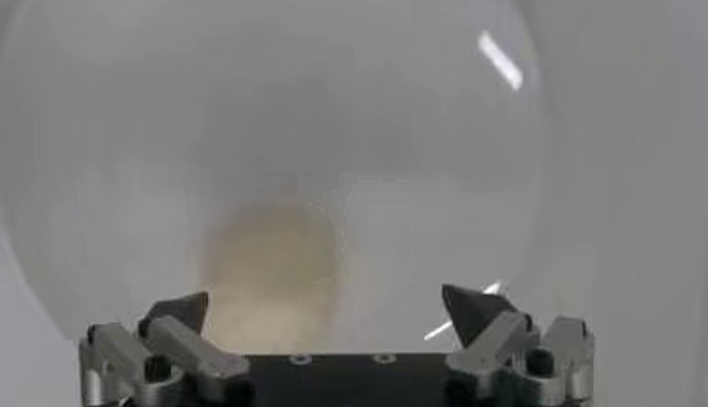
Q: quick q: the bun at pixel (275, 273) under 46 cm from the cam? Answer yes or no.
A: yes
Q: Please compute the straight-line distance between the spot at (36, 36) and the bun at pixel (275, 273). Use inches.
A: I'd say 7.1 in.
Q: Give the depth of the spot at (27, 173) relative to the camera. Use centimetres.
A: I'd estimate 27.6 cm.
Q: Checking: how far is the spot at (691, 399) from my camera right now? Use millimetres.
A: Estimated at 500 mm.
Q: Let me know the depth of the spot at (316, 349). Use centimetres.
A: 35.9 cm.
